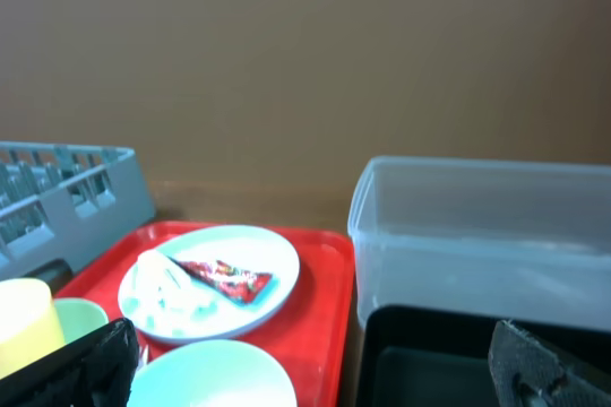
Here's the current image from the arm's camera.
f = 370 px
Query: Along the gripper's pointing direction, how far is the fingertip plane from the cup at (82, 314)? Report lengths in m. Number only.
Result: 0.166
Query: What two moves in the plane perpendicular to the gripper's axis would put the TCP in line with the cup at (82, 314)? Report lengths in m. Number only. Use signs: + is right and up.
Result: [-0.196, -0.142]
